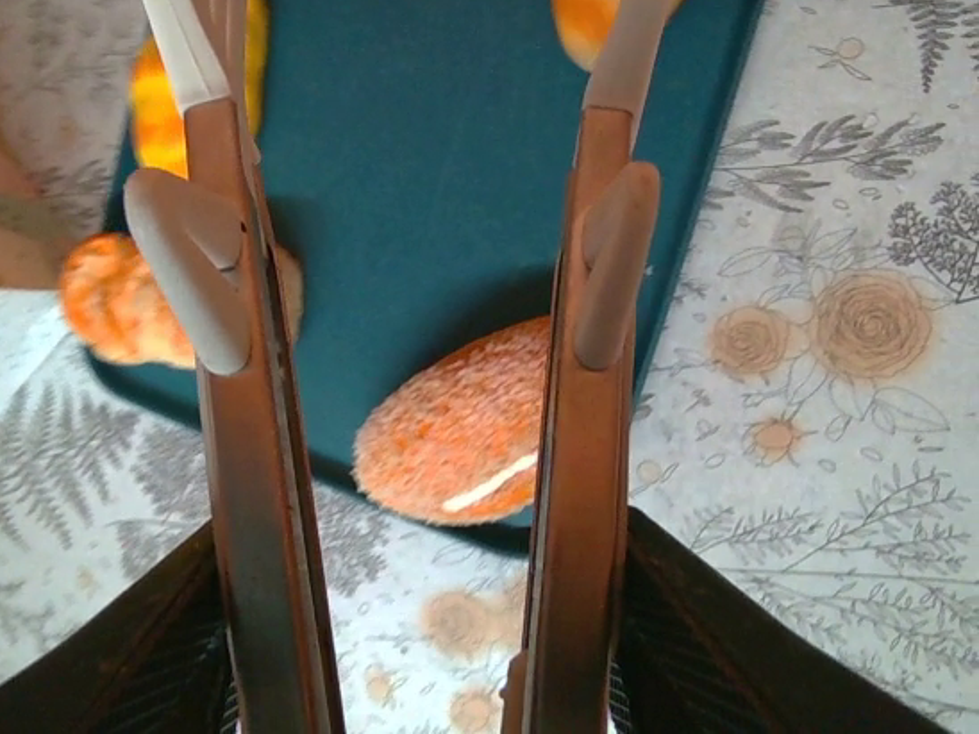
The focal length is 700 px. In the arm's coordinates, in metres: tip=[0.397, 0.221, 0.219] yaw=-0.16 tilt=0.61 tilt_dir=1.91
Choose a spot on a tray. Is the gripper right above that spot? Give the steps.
Tray: pixel (426, 90)
Spot straight below the gripper: (576, 412)
Gap right in the image ≈ -0.058 m
Gap up in the image ≈ 0.141 m
Image right, in the arm's axes = (cos(yaw), sin(yaw)) = (cos(-0.16), sin(-0.16)) = (0.987, -0.159)
Image up, in the arm's axes = (-sin(yaw), cos(yaw)) = (0.159, 0.987)
Move = gap right × image right + gap up × image up = -0.058 × (0.987, -0.159) + 0.141 × (0.159, 0.987) = (-0.035, 0.148) m
New position = tip + move = (0.397, 0.221) + (-0.035, 0.148) = (0.362, 0.369) m
Distance to move = √((-0.035)² + 0.148²) = 0.152 m
Lined up (within 0.02 m)? 0.152 ≥ 0.02, so no
